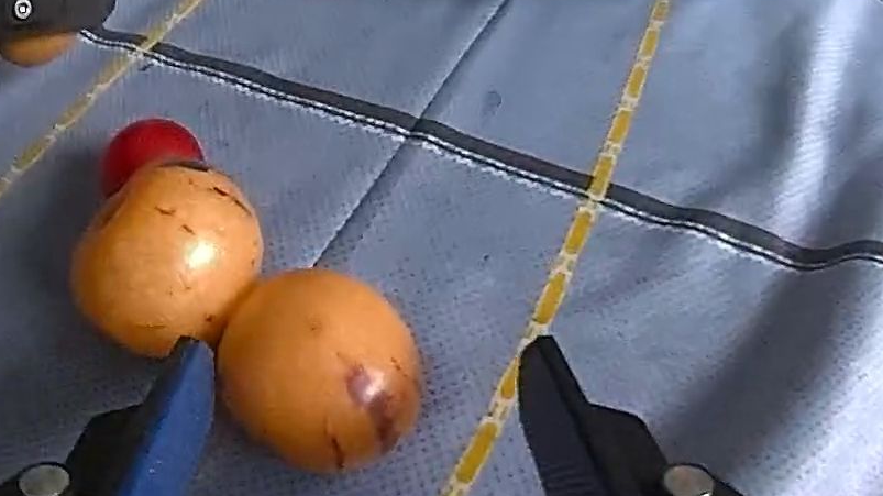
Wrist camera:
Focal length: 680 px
Query: Could you check which is nearer to the camera, the small red fruit at <144, 142> or the orange-yellow fruit at <316, 361>?
Result: the orange-yellow fruit
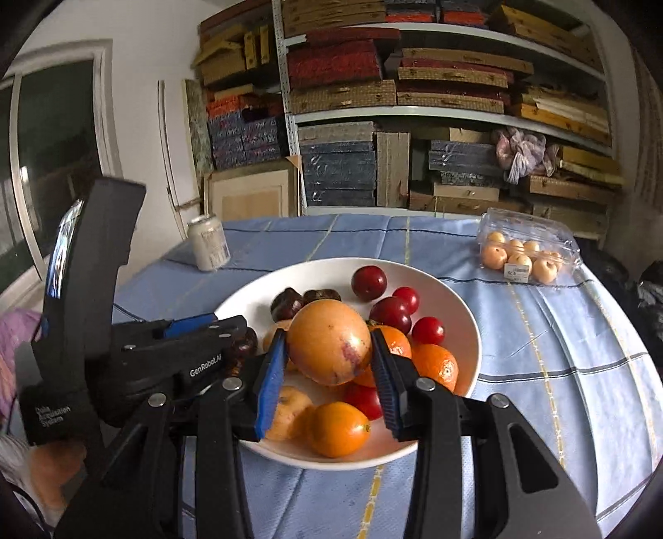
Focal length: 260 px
Query: Could you check which is nearer to the camera, the orange-yellow fruit at <327, 339> or the drink can?
Result: the orange-yellow fruit
